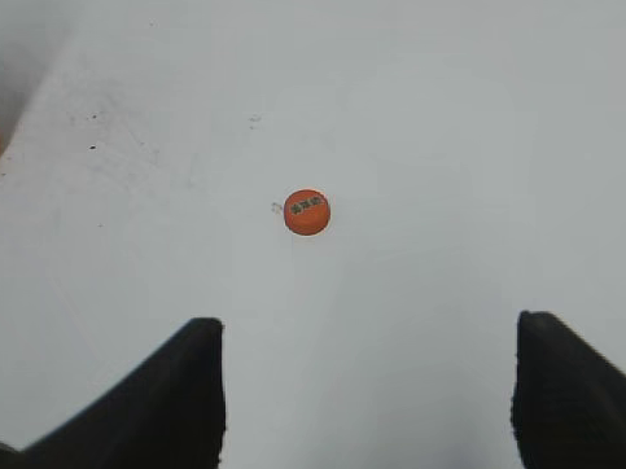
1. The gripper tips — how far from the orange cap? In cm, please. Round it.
28 cm
